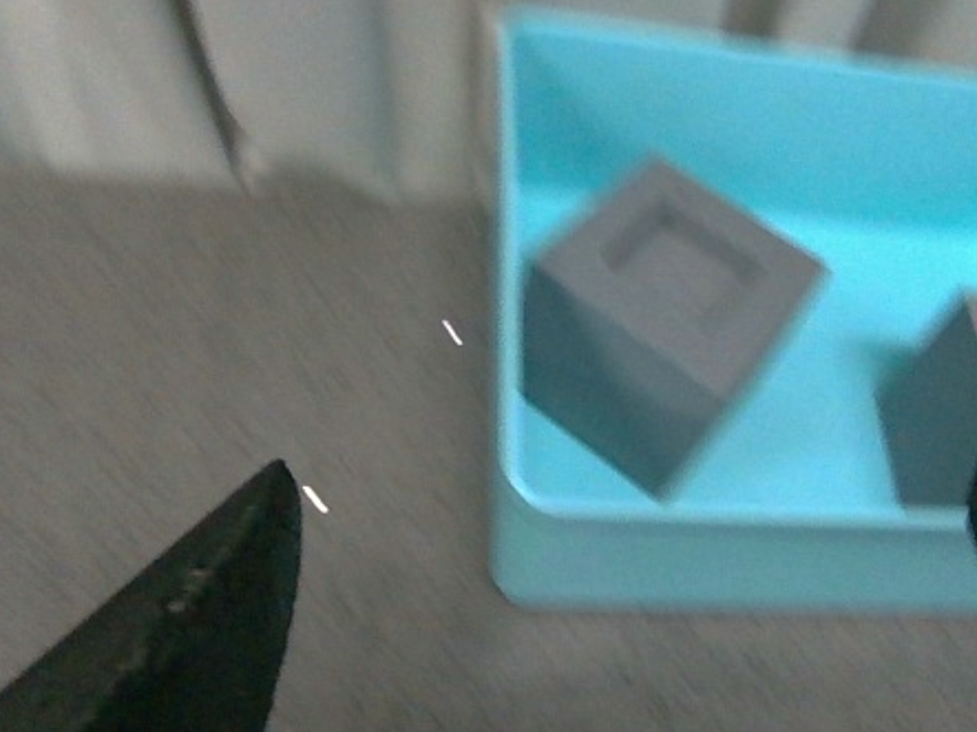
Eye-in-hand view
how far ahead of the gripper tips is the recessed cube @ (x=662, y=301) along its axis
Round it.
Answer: 0.21 m from the fingertips.
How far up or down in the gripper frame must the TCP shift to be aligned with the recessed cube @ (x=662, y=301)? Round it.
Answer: You'd move 0.09 m down.
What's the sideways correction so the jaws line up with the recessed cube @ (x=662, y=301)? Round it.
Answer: Something like 0.04 m right.
